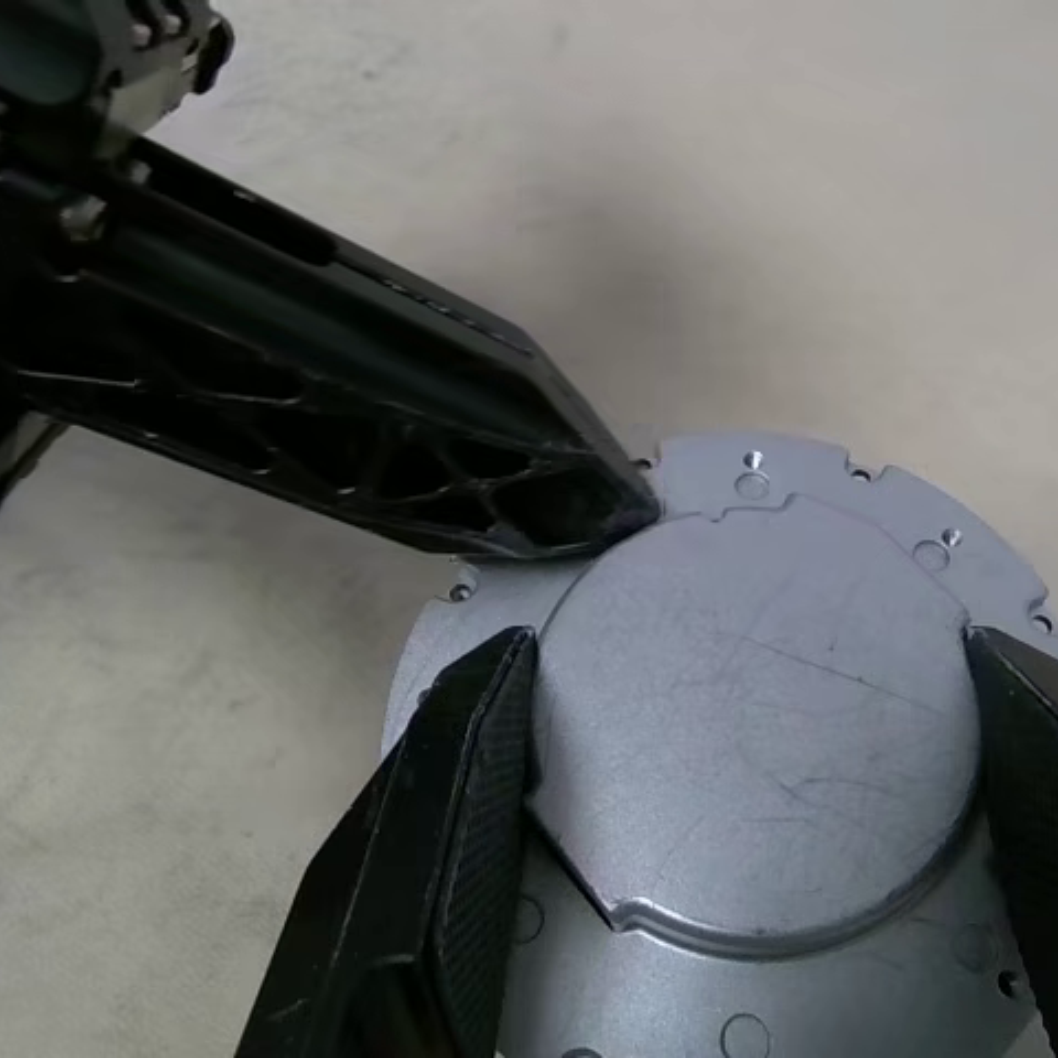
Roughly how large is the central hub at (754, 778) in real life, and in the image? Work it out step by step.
Physical size ≈ 5.2 cm
Endpoints: (744, 954), (771, 509)
Apparent size = √((771 − 744)² + (954 − 509)²) = 446 px
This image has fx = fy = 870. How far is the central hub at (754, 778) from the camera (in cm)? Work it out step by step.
Distance from the camera = focal length × physical size / apparent size = 870 × 5.2 / 446 = 10.1 cm
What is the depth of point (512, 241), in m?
0.180
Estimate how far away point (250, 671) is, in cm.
12.9
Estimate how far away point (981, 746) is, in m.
0.096
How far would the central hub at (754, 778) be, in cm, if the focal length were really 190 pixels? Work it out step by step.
Distance from the camera = focal length × physical size / apparent size = 190 × 5.2 / 446 = 2.2 cm
